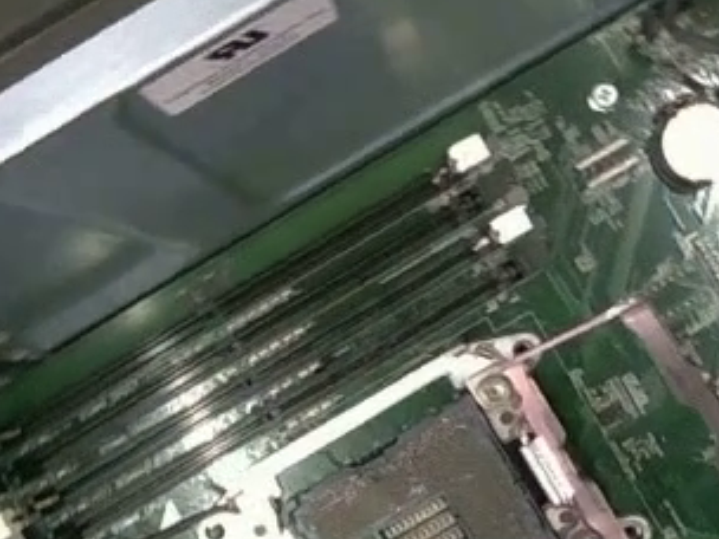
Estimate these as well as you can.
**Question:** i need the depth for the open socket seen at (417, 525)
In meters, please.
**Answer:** 0.242

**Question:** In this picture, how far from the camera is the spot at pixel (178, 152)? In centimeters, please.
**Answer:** 16.9

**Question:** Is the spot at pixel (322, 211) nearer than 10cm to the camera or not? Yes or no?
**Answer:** No.

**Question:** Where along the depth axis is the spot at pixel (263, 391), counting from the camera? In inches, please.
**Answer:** 9.9

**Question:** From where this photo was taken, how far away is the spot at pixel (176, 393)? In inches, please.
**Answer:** 9.9

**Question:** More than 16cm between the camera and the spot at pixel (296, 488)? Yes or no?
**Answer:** Yes.

